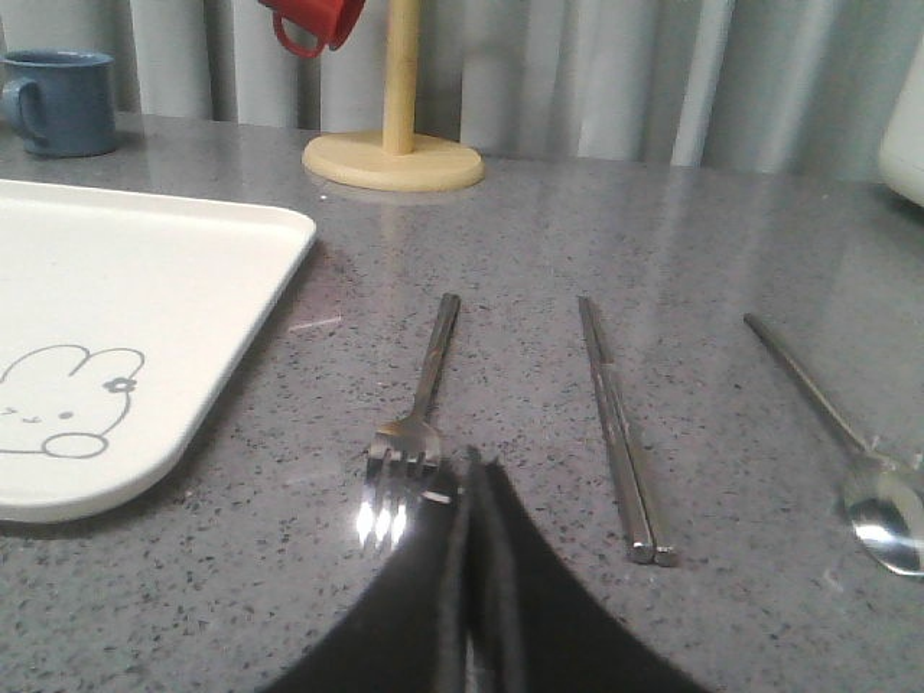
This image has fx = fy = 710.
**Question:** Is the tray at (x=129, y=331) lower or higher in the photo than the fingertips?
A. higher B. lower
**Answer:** A.

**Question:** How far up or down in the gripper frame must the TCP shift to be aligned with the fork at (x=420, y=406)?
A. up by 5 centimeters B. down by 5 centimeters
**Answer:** B.

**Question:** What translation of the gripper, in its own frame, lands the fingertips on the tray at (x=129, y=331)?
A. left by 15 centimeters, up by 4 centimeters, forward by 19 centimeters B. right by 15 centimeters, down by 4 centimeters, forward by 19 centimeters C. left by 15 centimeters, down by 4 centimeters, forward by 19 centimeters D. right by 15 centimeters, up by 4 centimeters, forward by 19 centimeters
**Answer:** C.

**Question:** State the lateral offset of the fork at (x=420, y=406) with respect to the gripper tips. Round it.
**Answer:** Left by 2 centimeters.

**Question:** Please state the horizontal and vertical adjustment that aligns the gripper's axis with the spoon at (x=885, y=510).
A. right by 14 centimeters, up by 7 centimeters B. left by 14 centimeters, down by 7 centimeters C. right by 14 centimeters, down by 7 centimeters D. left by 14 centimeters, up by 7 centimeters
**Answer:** C.

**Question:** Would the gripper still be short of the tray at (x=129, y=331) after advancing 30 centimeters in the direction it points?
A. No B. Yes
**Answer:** A.

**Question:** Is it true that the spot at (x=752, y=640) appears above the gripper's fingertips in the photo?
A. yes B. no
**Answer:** B.

